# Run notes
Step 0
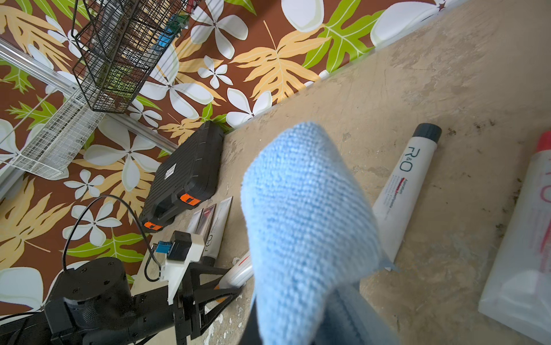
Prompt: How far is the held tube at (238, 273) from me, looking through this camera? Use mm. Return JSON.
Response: {"value_mm": 349}

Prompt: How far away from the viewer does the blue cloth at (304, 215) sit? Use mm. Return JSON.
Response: {"value_mm": 59}

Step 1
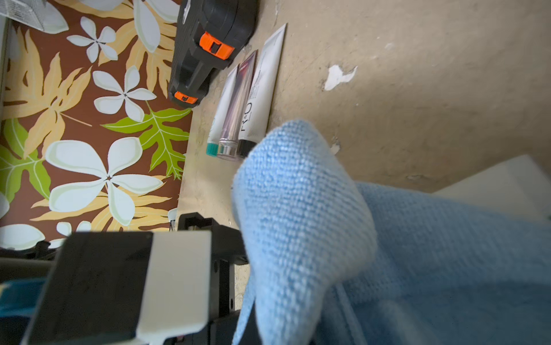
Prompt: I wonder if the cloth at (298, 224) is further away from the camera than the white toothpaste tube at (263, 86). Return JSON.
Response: {"value": false}

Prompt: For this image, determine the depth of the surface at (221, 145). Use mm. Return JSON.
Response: {"value_mm": 289}

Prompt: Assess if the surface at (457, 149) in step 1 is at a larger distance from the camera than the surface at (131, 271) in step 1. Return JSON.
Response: {"value": true}

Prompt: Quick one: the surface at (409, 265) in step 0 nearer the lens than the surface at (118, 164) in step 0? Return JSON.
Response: {"value": true}

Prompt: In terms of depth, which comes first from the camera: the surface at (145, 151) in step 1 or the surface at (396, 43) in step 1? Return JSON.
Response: {"value": "surface at (396, 43) in step 1"}

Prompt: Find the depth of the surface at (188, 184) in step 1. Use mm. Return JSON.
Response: {"value_mm": 564}

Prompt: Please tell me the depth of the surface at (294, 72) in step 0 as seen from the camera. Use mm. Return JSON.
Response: {"value_mm": 513}

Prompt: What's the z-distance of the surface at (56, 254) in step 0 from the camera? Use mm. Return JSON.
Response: {"value_mm": 593}

